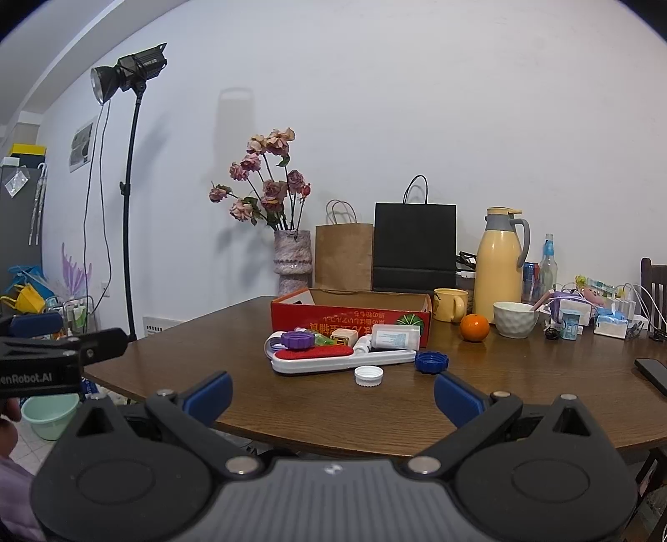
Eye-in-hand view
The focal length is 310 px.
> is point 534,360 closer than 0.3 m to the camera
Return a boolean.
false
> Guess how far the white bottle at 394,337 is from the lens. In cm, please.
roughly 52.4 cm
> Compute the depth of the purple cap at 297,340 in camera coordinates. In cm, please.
roughly 47.5 cm
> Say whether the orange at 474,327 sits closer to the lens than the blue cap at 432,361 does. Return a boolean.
false
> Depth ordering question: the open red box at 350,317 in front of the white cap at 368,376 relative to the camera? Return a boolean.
false
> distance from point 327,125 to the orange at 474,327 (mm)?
roughly 880 mm
